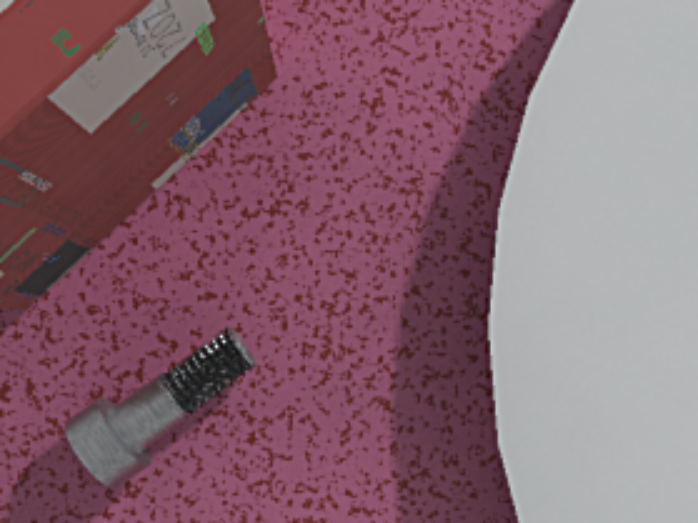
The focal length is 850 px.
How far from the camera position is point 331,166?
16.9cm

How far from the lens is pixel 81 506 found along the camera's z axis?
16.2 centimetres

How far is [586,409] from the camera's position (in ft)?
0.499

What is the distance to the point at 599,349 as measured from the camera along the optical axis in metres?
0.154

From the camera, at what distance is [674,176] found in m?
0.159

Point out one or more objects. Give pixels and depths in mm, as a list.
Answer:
- bolt (153, 411): 152 mm

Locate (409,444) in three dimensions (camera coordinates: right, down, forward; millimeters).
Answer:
(12, 36, 164)

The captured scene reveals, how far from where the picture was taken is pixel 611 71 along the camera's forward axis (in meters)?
0.157

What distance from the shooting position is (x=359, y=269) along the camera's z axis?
0.549ft

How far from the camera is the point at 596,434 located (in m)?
0.152
